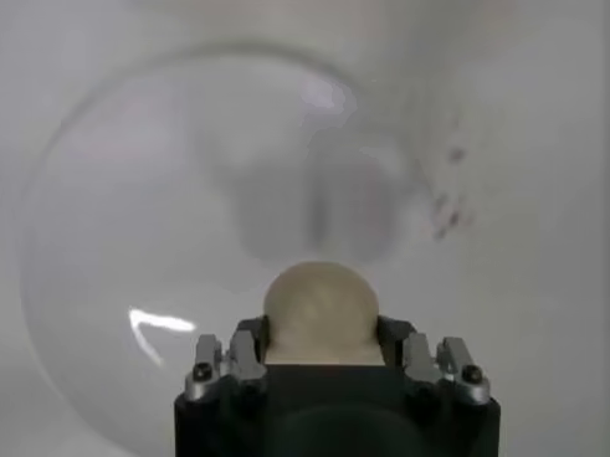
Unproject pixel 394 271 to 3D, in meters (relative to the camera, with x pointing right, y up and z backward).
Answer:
(0.076, -0.036, -0.345)

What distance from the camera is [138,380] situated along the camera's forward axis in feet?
1.052

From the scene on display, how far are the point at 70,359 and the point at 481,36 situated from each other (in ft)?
1.412

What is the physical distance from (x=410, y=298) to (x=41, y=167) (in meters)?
0.315

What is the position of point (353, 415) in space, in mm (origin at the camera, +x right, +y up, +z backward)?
(16, -61, -133)

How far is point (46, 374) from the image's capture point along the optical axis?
313 mm

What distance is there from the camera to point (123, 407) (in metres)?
0.318

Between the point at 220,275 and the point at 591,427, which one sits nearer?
the point at 220,275

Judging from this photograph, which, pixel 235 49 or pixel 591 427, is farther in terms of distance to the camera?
pixel 591 427

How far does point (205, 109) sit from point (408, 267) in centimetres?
20.9

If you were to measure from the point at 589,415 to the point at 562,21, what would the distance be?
35.5 centimetres

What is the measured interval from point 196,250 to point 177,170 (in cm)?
6.4

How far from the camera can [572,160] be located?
0.361m

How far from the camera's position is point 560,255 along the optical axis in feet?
1.187

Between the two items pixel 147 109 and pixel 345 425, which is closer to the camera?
pixel 345 425

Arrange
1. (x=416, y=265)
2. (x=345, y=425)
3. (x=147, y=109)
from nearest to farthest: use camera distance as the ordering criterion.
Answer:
(x=345, y=425)
(x=147, y=109)
(x=416, y=265)

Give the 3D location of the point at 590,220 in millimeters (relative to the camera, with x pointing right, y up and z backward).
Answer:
(258, 7, -364)

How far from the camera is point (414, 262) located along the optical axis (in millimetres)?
346

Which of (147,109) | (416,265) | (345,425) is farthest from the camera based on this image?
(416,265)

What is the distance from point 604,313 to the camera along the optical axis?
369 mm

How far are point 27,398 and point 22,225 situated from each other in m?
0.134

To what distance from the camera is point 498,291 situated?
0.356m

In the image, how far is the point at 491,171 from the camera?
35.3 centimetres
